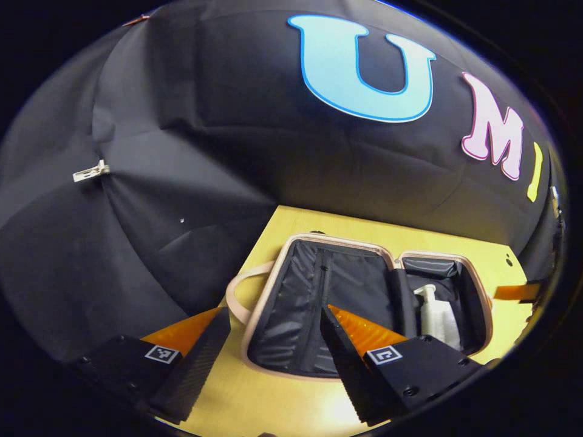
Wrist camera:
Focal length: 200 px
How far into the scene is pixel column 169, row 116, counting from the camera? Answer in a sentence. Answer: By my estimate, pixel column 169, row 116 is 34.4 cm from the camera.
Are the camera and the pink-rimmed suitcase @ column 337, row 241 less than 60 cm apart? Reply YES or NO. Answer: YES
